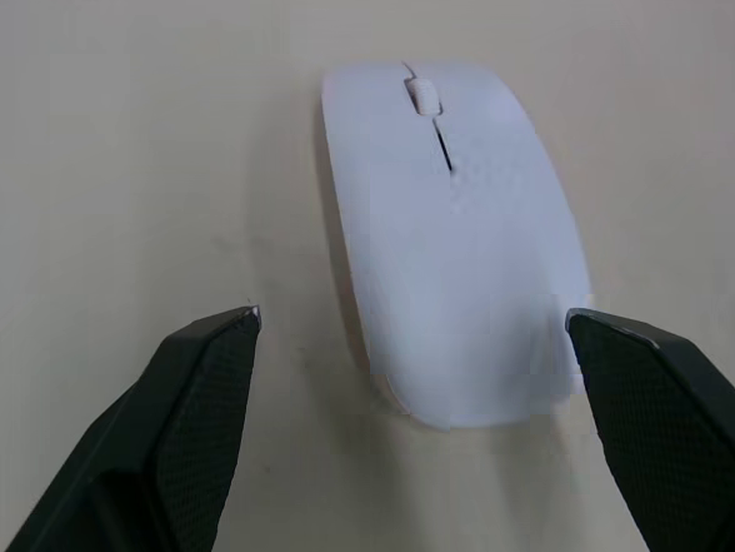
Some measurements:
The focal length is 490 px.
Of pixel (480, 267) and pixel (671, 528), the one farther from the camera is pixel (480, 267).
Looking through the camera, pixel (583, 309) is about 9.4 centimetres away.
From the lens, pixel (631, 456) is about 7.6 centimetres away.
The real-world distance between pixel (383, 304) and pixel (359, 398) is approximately 2.2 centimetres.
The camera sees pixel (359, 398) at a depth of 10.9 centimetres.
